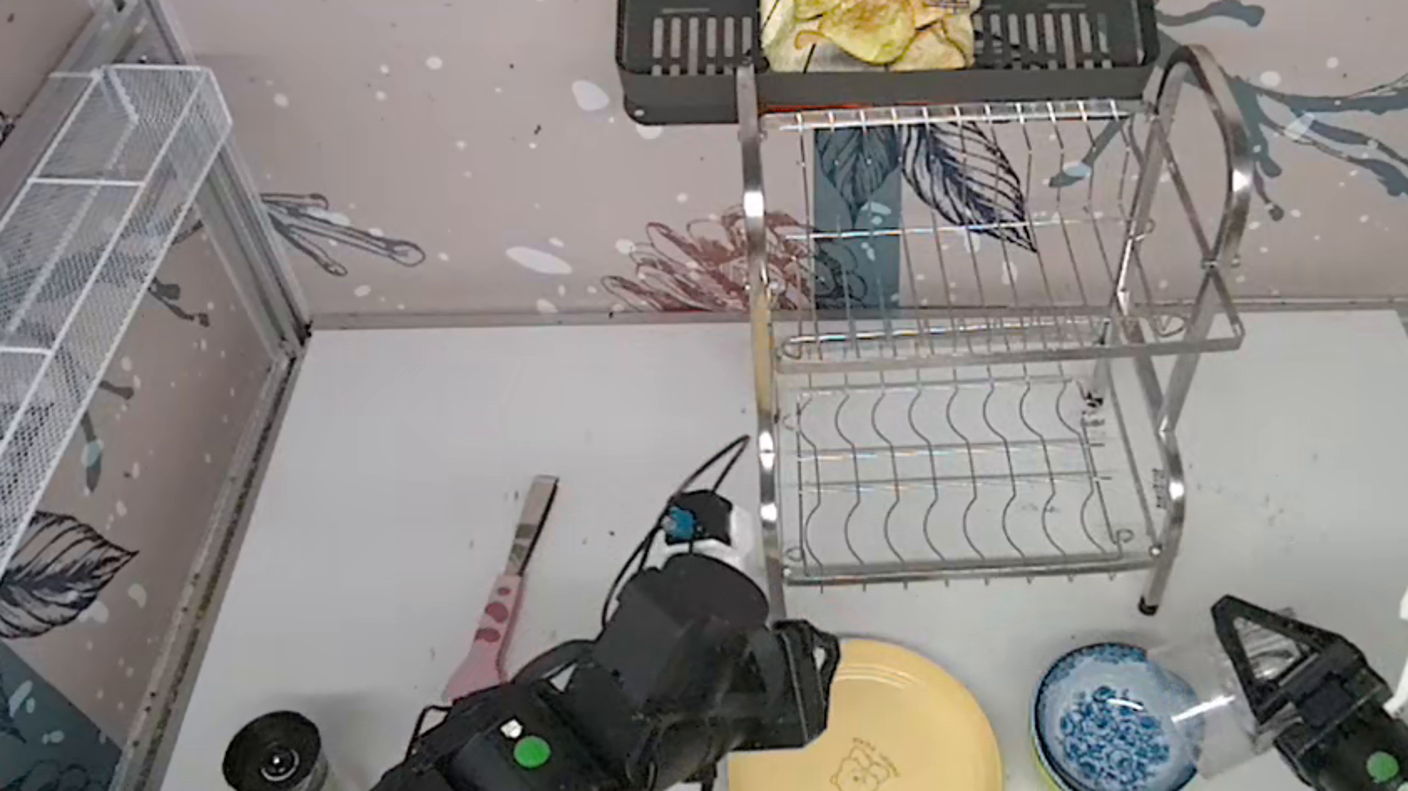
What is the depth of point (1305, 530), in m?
1.07
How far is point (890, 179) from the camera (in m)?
1.17
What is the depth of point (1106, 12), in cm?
96.5
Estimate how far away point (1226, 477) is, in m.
1.09
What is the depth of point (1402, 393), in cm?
120.2
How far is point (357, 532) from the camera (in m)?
1.06
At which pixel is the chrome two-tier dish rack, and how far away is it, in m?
(984, 372), 1.119 m
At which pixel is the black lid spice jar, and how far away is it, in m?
(276, 760), 0.812 m
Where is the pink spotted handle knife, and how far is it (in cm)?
(542, 489), 107.9 cm
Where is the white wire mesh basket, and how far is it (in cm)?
(10, 325), 80.3 cm
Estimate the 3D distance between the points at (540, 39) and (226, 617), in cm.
55.9
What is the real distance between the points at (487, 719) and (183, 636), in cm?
66.3
